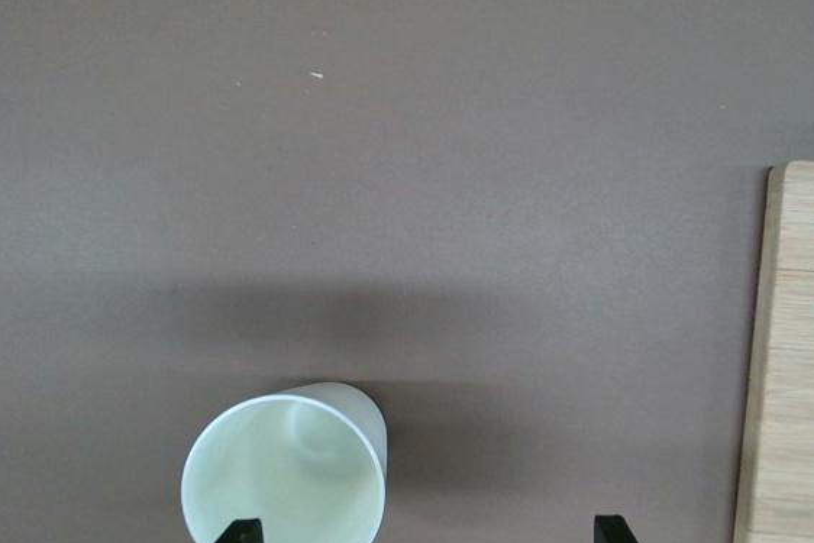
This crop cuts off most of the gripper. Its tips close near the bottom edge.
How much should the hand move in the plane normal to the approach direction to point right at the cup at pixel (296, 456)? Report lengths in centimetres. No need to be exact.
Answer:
left by 7 cm; down by 2 cm
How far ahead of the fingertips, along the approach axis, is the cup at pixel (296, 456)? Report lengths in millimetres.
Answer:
115 mm
